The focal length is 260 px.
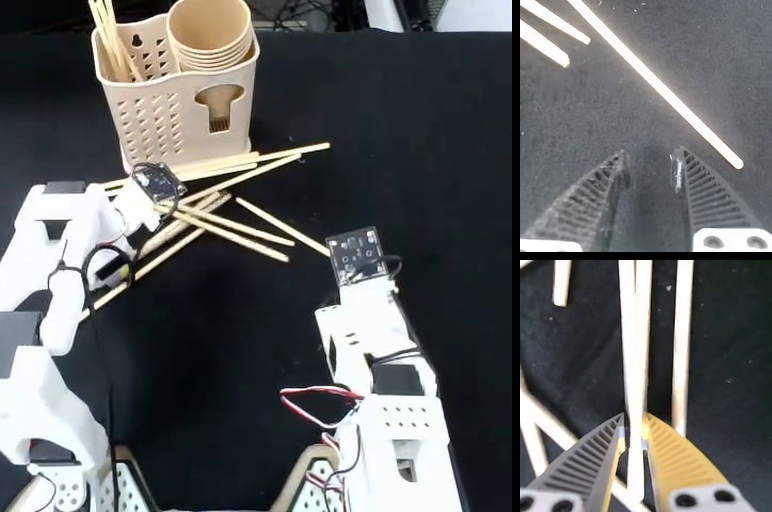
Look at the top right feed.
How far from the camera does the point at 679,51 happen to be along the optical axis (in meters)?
0.167

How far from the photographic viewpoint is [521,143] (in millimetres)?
142

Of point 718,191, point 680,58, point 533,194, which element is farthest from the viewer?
point 680,58

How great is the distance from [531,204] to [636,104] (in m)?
0.077

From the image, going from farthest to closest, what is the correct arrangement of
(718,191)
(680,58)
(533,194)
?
(680,58) → (533,194) → (718,191)

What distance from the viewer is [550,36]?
0.157m

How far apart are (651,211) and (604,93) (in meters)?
0.072

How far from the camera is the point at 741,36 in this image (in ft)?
0.580

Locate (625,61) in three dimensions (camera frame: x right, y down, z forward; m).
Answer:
(-0.013, -0.039, 0.160)

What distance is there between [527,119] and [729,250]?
119mm

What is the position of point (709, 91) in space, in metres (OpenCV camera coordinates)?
(0.040, -0.022, 0.165)

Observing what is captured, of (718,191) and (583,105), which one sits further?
(583,105)

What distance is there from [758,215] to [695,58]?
0.103m

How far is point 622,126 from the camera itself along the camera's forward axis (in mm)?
152

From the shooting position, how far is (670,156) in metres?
0.152

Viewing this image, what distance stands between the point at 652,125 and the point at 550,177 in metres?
0.062

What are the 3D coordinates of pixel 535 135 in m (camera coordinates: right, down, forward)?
(-0.060, 0.005, 0.144)

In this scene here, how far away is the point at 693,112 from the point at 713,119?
0.013m

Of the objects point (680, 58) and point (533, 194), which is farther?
point (680, 58)

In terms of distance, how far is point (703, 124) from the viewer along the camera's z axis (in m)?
0.159

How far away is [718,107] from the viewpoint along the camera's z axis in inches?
6.44

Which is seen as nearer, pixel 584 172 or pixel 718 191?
pixel 718 191

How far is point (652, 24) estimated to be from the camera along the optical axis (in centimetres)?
16.8
